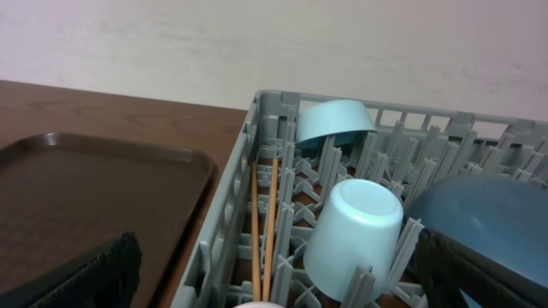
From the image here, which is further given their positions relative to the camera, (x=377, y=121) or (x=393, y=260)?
(x=377, y=121)

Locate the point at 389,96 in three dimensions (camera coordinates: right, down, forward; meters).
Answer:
(0.245, -0.117, 0.576)

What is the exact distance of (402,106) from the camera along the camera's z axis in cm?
43.7

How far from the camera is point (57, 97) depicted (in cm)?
58.9

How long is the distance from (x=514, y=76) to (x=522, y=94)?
0.045 m

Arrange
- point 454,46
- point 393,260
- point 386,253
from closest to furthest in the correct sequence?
point 386,253 < point 393,260 < point 454,46

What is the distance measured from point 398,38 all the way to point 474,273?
0.551 m

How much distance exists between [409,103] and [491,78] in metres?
0.152

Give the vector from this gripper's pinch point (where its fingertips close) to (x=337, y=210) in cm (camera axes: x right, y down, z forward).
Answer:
(5.1, 0.9, 11.7)

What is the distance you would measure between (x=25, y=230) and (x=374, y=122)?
0.483 m

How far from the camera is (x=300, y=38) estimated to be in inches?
21.29

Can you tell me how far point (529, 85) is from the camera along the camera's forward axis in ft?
1.757

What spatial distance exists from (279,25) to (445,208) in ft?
1.428

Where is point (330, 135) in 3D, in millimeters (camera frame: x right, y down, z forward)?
(76, -22, 359)

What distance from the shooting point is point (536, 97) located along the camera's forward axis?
21.44 inches

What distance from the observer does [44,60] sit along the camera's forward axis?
620mm

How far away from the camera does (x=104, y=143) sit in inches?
17.25

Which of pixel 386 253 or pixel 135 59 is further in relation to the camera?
pixel 135 59

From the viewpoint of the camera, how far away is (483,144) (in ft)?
1.499

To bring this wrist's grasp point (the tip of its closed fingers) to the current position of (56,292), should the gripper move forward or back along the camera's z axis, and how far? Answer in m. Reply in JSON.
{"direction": "back", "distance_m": 0.034}

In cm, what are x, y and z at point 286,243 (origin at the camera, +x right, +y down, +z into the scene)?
(1.3, 8.0, 24.5)

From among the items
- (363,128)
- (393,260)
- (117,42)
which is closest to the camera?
(393,260)

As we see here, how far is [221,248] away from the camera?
8.25 inches

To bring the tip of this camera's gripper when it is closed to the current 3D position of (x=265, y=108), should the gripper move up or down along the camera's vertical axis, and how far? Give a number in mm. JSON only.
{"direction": "up", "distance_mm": 107}

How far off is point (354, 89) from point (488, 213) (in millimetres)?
393

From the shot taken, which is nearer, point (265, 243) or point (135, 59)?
point (265, 243)

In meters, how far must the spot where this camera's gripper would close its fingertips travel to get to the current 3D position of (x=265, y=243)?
0.202
